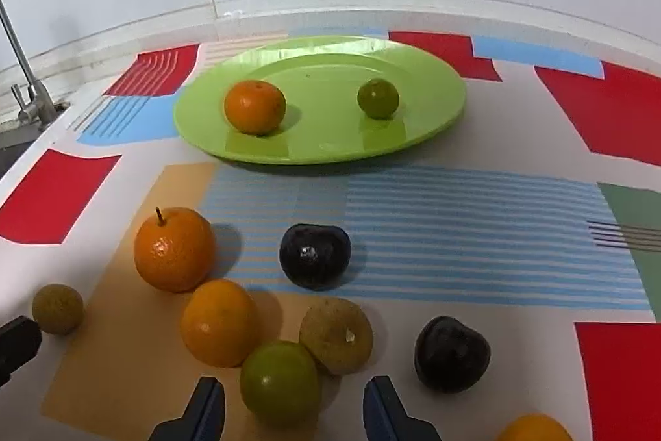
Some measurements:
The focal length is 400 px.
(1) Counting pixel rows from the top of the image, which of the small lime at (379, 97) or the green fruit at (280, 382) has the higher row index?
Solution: the green fruit
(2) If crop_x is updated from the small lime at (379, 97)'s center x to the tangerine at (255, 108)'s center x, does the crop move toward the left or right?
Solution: left
